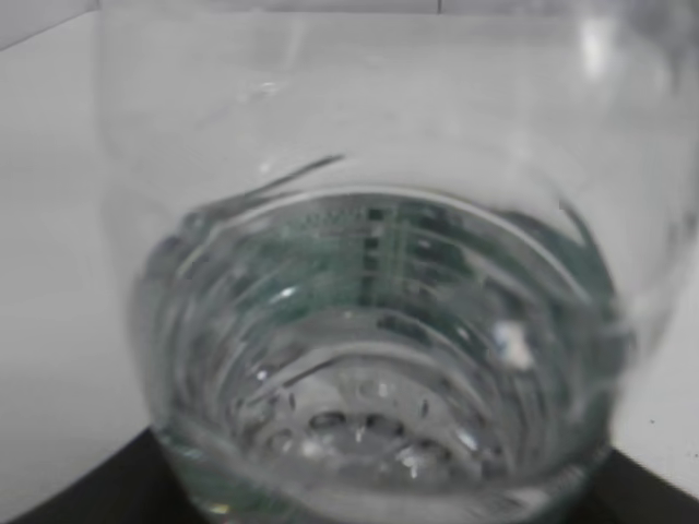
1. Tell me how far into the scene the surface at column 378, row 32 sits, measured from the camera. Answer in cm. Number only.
50.2
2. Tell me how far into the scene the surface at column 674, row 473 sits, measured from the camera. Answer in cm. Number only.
15.2
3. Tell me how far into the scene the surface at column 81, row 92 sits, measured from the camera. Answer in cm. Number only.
38.3
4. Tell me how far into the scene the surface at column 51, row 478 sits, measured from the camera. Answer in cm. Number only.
15.0
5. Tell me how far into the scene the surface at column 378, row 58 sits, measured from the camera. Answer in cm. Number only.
45.4
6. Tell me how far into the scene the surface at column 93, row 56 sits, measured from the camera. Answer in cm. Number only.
44.5
